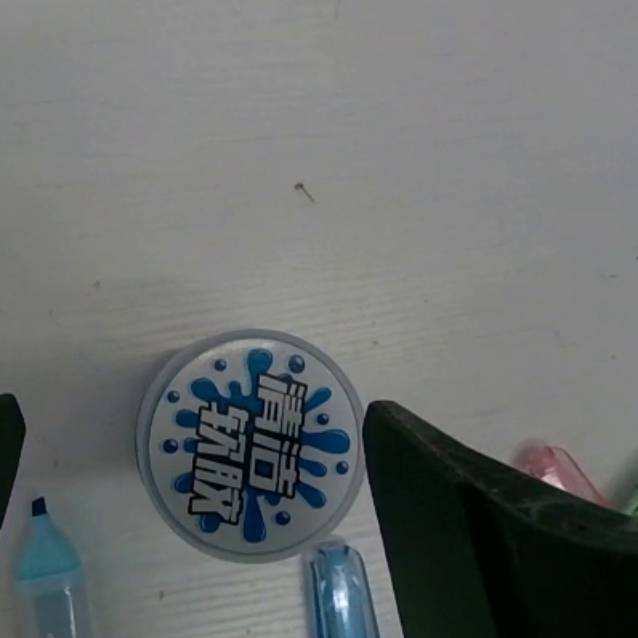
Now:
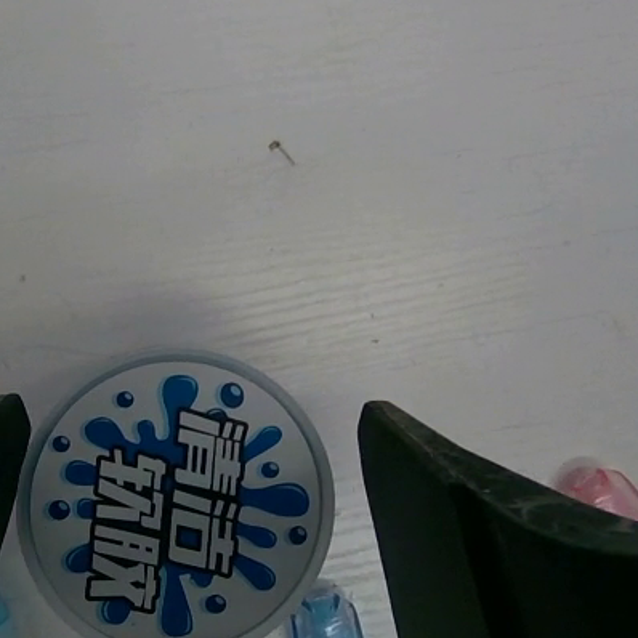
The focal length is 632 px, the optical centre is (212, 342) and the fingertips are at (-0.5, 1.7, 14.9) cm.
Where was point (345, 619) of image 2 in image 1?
[353, 565]
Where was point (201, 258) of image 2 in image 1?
[240, 273]
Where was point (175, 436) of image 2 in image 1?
[256, 393]
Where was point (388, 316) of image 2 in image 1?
[386, 323]
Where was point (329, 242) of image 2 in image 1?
[340, 264]
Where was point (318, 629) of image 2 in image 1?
[331, 572]
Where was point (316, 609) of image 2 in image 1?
[330, 556]
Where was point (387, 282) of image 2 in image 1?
[384, 297]
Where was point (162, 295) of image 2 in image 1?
[210, 300]
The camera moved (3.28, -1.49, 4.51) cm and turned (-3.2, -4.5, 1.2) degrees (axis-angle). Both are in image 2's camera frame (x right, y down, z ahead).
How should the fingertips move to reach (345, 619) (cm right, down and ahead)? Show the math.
Match in image 1: (353, 565)
Lens distortion: small
Corrected for the turn = (353, 565) rotated by (3.2, 4.5, -1.2) degrees = (407, 527)
Shift in y = 527 − 619 = -92 px
Pixels from centre = 527 − 342 = 185 px
Depth = (focal length × move down − pixels from centre × move ahead) ÷ shift = (632 × (-1.49) − 185 × 4.51) ÷ (-92) = (-941.68 − 834.35) ÷ (-92) = -1776.03 ÷ (-92) = 19.3 cm
Right of the camera = (x − centre x) × depth ÷ focal length = (345 − 212) × 19.3 ÷ 632 = 4.1 cm
Down from the camera = (y − centre y) × depth ÷ focal length = (619 − 342) × 19.3 ÷ 632 = 8.5 cm
Offset = (right, down, depth) − fingertips = (4.1, 8.5, 19.3) − (-0.5, 1.7, 14.9) = (4.6, 6.8, 4.4) cm
Between the fingers? no
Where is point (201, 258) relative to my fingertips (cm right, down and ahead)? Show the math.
Match in image 1: (240, 273)
Lens distortion: small
Corrected for the turn = (240, 273) rotated by (3.2, 4.5, -1.2) degrees = (289, 235)
Shift in x = 289 − 201 = 88 px
Pixels from centre = 289 − 212 = 77 px
Depth = (focal length × move right − pixels from centre × move ahead) ÷ shift = (632 × 3.28 − 77 × 4.51) ÷ 88 = (2072.96 − 347.27) ÷ 88 = 1725.69 ÷ 88 = 19.6 cm
Right of the camera = (x − centre x) × depth ÷ focal length = (201 − 212) × 19.6 ÷ 632 = -0.3 cm
Down from the camera = (y − centre y) × depth ÷ focal length = (258 − 342) × 19.6 ÷ 632 = -2.6 cm
Offset = (right, down, depth) − fingertips = (-0.3, -2.6, 19.6) − (-0.5, 1.7, 14.9) = (0.2, -4.3, 4.7) cm
Between the fingers? no
